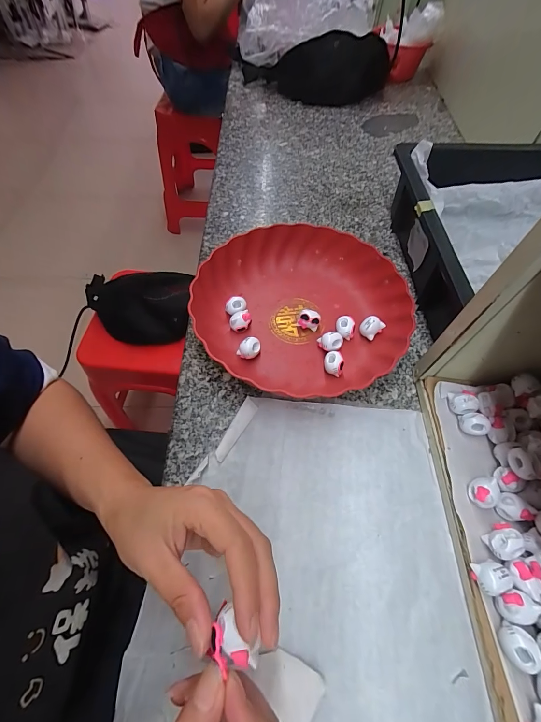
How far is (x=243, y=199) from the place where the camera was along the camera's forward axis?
53.1 cm

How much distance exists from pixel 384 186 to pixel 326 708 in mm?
670

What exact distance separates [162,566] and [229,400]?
0.589 feet

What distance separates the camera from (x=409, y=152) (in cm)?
44.6

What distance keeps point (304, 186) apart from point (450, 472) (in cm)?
50.1

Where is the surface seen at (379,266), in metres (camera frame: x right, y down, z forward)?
(0.137, -0.120, 0.397)

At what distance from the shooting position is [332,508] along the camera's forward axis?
0.282 meters

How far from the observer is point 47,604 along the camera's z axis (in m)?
0.212

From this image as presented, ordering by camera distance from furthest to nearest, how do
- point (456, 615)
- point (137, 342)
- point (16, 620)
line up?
1. point (137, 342)
2. point (456, 615)
3. point (16, 620)

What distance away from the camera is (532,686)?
0.215 meters

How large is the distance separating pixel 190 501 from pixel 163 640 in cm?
14.1

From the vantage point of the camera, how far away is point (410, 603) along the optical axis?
0.811 feet

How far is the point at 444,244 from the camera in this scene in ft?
1.179

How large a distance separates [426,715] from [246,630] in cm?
18.4

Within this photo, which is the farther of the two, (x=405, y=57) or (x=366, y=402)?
(x=405, y=57)

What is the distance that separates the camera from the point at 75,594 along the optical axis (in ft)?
0.770

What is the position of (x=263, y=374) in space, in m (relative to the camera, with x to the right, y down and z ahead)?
(-0.007, 0.015, 0.349)

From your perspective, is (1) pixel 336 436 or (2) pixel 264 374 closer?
(1) pixel 336 436

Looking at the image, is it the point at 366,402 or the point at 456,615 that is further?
the point at 366,402

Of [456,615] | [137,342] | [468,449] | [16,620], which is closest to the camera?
[16,620]

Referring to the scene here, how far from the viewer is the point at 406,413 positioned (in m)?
0.326

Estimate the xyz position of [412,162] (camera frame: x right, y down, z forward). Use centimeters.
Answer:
(20.2, -28.3, 44.8)

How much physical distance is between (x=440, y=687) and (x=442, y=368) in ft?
0.817
